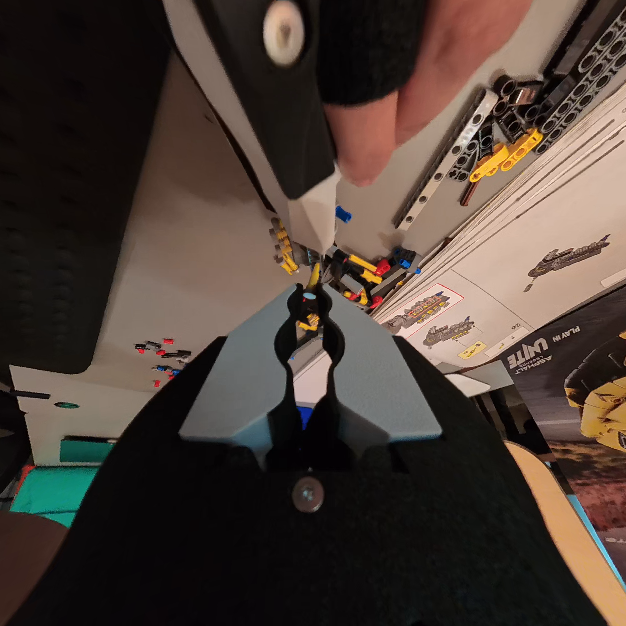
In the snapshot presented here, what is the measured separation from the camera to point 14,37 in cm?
9.9

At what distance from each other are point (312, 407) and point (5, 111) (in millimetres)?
561

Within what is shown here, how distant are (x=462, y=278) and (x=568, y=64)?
15.2cm

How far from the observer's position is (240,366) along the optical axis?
0.271 feet

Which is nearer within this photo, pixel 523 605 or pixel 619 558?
pixel 523 605

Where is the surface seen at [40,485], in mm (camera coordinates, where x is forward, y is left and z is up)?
(912, 947, -600)

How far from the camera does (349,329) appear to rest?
0.099 meters

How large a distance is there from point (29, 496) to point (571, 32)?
4.987ft

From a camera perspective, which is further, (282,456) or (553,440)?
(553,440)

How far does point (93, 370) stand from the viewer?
14.35 inches

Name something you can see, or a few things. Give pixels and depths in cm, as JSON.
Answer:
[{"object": "long grey beam", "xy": [447, 162], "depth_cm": 16.1}, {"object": "yellow connector", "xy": [504, 156], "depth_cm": 16.1}, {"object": "assembly", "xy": [288, 250], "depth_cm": 16.1}, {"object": "open instruction booklet", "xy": [474, 288], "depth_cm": 26.4}, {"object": "yellow axle", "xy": [314, 274], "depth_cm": 14.9}]

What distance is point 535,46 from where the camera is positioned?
4.97 inches

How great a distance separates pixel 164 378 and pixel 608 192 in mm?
524

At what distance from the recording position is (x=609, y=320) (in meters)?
0.289

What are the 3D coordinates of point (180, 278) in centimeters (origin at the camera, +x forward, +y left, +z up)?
(23.6, 11.9, 3.1)

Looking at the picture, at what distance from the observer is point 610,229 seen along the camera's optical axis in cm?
21.9

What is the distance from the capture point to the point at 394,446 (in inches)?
2.44

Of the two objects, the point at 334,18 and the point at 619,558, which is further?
the point at 619,558
